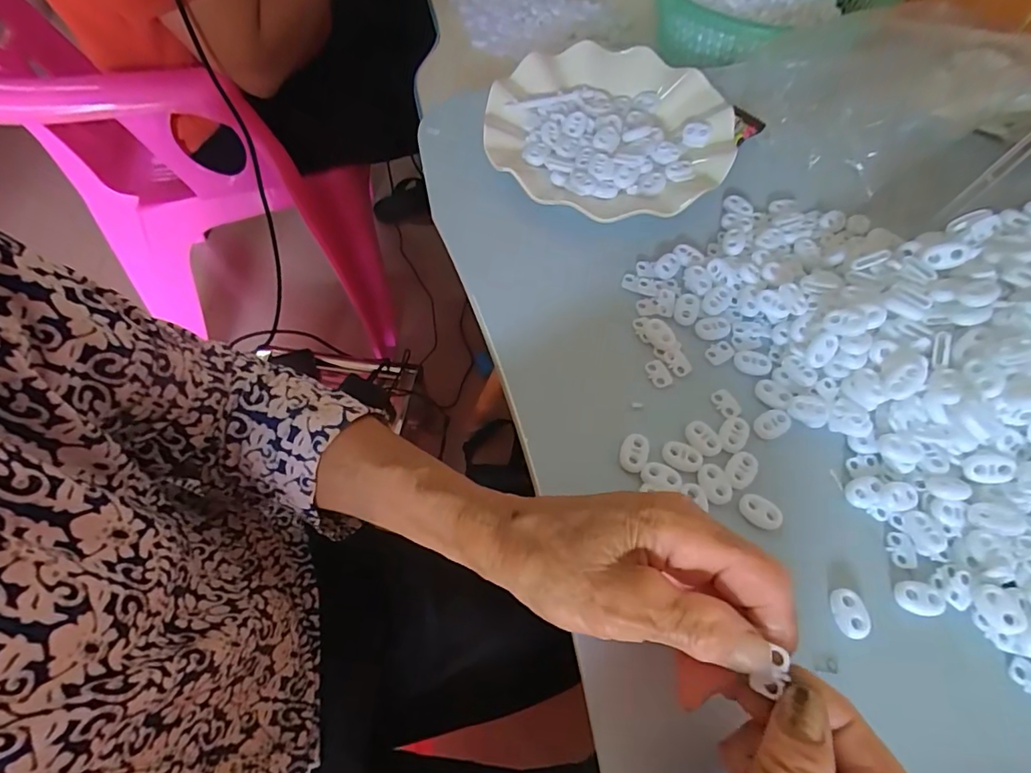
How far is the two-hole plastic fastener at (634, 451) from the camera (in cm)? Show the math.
Edge pixels: (634, 433), (634, 473)
Real size ≈ 2.3 cm
Size in pixels = 473 - 433 = 40 px
Focal length ≈ 520 px
Distance = focal length × real size / size in pixels = 520 × 2.3 / 40 = 29.9 cm
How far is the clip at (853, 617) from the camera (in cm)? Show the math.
Edge pixels: (837, 588), (862, 639)
Real size ≈ 2.7 cm
Size in pixels = √((862 - 837)² + (639 - 588)²) = 57 px
Distance = focal length × real size / size in pixels = 520 × 2.7 / 57 = 24.6 cm
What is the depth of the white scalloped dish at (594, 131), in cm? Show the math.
Edge pixels: (483, 128), (735, 128)
Real size ≈ 18.9 cm
Size in pixels = 735 - 483 = 252 px
Distance = focal length × real size / size in pixels = 520 × 18.9 / 252 = 39.0 cm
